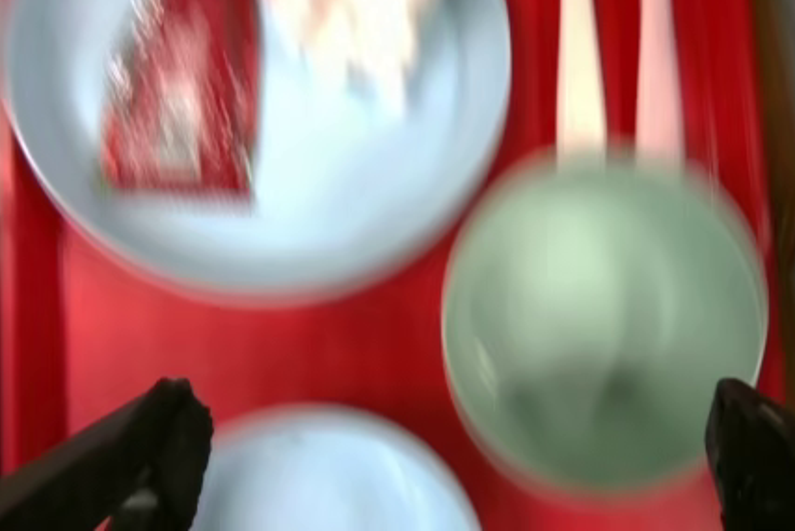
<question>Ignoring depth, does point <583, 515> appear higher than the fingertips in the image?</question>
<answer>No.</answer>
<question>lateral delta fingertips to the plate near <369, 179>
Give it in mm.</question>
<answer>My estimate is 35 mm left.</answer>
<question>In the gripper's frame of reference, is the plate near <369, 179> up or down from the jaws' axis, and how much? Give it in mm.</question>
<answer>The gripper should go 26 mm down.</answer>
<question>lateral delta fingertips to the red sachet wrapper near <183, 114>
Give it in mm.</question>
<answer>My estimate is 102 mm left.</answer>
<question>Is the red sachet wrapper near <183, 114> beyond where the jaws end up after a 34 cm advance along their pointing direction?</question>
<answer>No.</answer>
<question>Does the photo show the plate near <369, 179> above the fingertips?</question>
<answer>Yes.</answer>
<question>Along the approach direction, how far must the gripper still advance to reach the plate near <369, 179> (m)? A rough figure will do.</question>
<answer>Close to 0.15 m.</answer>
